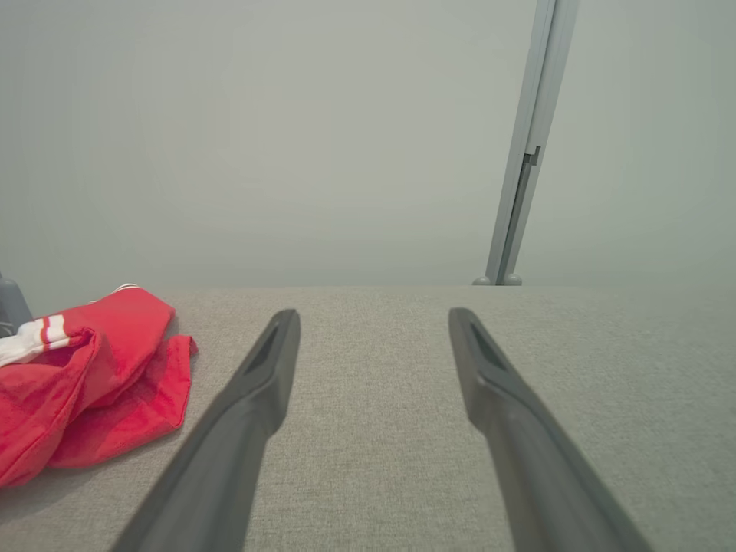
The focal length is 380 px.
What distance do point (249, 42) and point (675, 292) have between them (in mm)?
723

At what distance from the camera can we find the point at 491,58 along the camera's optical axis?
0.622m

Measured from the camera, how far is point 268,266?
0.757 metres

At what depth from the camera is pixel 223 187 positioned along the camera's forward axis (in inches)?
27.03

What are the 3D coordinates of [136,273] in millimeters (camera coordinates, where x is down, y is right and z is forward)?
(-5, -451, 745)

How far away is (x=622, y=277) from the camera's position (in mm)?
817

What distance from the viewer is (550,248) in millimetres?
784

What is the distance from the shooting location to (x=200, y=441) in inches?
2.57

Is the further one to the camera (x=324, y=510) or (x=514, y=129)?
(x=514, y=129)

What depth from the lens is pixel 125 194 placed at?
0.679 metres

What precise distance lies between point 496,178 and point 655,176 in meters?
0.333

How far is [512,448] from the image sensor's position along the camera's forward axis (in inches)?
2.64

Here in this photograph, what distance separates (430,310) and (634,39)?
621mm

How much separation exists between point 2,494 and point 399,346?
0.946ft

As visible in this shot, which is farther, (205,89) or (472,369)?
(205,89)

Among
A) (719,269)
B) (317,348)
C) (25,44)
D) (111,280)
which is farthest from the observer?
(719,269)

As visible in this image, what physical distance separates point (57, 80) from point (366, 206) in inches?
20.78

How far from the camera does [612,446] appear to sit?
247 millimetres

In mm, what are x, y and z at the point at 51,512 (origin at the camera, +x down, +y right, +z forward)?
(135, -181, 207)

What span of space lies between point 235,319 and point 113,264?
49.7cm

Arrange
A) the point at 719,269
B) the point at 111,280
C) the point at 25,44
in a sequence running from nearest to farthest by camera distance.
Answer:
1. the point at 25,44
2. the point at 111,280
3. the point at 719,269

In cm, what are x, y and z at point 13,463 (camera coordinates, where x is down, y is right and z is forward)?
(10.0, -19.1, 19.5)

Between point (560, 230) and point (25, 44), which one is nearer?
point (25, 44)
